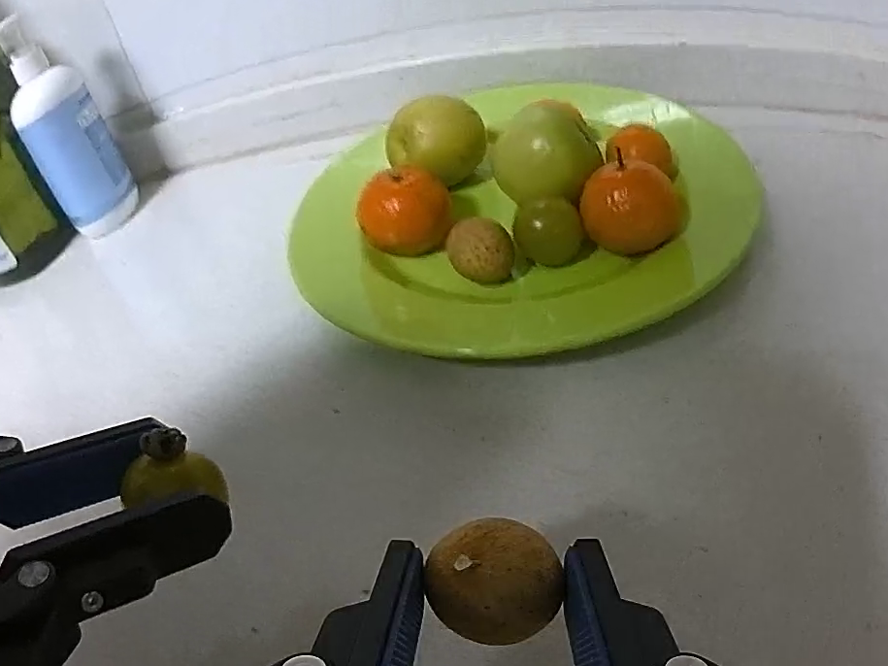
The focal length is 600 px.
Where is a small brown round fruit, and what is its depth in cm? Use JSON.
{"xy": [495, 595], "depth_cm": 11.0}
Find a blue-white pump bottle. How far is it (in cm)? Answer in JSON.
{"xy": [70, 147], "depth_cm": 31.1}
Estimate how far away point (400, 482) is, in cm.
19.8
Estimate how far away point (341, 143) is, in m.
0.373
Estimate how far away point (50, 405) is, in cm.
26.1
